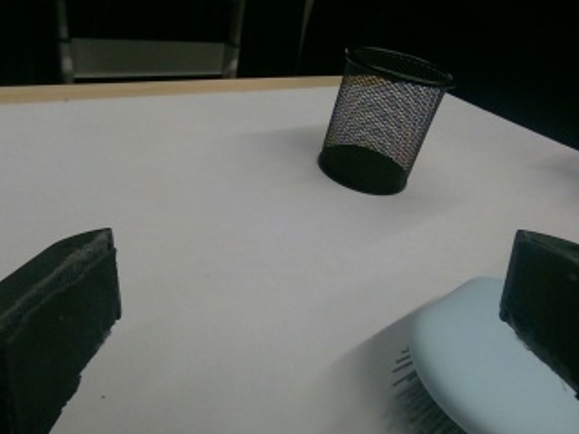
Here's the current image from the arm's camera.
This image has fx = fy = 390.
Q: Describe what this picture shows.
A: A black mesh holder and a light blue brush sit on a white tabletop, with the dark jaws of a gripper at either side.
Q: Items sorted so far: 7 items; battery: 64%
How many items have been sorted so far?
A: So far, 7 items have been sorted.
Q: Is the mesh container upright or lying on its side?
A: It is upright.
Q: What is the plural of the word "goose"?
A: Geese
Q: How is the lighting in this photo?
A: The lighting is rather dim, with a very dark background.
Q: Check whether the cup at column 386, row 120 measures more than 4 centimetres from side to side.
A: Yes.
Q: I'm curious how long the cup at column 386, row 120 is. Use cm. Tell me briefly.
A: That's around 12.4 centimetres.
